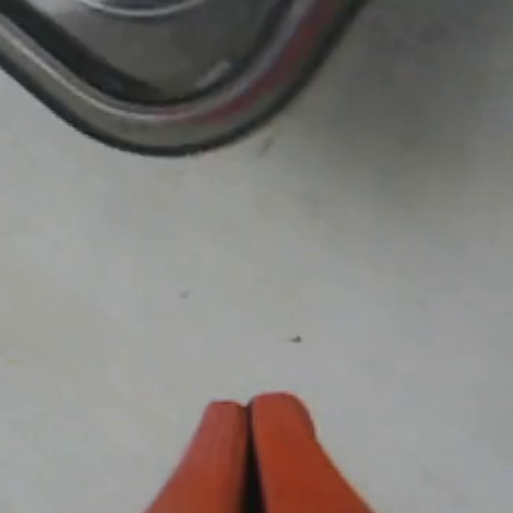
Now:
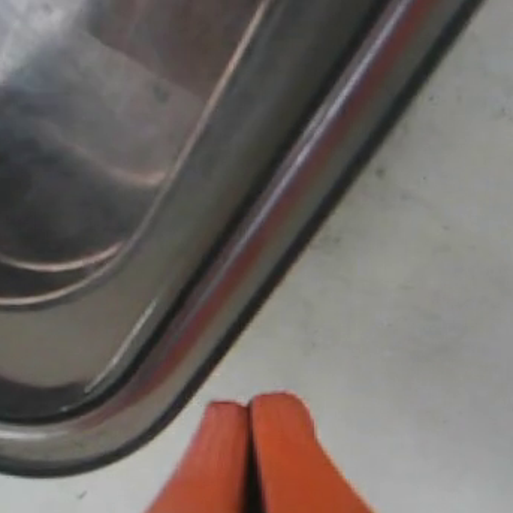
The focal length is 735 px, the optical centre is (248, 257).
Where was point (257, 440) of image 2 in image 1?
on the gripper
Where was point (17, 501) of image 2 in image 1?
[124, 302]
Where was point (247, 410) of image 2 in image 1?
on the gripper
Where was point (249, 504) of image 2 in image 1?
on the gripper
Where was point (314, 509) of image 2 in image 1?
on the gripper
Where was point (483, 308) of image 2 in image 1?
out of view
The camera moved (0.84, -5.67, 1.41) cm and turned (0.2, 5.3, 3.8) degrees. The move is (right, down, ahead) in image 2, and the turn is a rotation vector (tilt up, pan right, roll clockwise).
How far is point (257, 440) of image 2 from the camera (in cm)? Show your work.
Same point in image 1: it moves with the camera, so can't triangulate
Depth by eye ~ 9.9 cm
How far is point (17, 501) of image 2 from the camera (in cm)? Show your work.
Same point in image 1: (124, 302)
Lens distortion: small
Without the rotation = (124, 302) rotated by (-0.2, -5.3, -3.8) degrees = (56, 316)
Shift in y = 316 - 501 = -185 px
Pixels from centre = 316 - 257 = 59 px
Depth = (focal length * move down - pixels from centre * move ahead) / shift = (735 * (-5.67) - 59 * 1.41) / (-185) = (-4167.45 - 83.19) / (-185) = -4250.64 / (-185) = 23.0 cm
